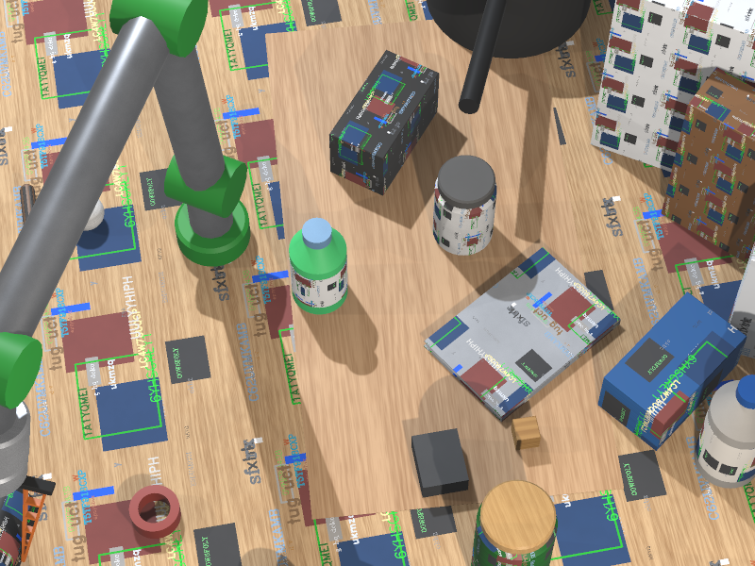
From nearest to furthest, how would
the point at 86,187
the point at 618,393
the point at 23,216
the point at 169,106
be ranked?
the point at 86,187
the point at 169,106
the point at 618,393
the point at 23,216

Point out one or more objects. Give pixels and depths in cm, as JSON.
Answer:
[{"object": "jar", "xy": [464, 205], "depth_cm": 195.6}, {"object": "bottle", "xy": [318, 267], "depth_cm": 193.2}]

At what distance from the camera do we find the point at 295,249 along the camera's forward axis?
193.9cm

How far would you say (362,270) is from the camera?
2036mm

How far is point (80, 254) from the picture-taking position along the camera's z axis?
204.6 centimetres

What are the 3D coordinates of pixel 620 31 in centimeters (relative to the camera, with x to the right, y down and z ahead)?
(24.7, -25.6, 193.2)

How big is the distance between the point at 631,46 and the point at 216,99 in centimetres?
48.7

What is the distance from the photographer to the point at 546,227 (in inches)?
81.21

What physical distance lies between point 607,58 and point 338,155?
30.9cm

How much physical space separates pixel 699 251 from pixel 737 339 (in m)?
0.156

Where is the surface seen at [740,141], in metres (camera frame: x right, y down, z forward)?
(0.360, -0.141, 1.884)

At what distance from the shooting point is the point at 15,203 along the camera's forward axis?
2078 mm

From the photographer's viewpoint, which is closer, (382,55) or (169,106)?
(169,106)

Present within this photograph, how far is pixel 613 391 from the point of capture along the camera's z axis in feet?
6.255

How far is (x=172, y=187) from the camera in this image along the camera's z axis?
1941mm

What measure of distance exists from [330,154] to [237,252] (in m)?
0.150

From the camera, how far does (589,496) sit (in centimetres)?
190.6

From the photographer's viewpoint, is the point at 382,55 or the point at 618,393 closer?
the point at 618,393
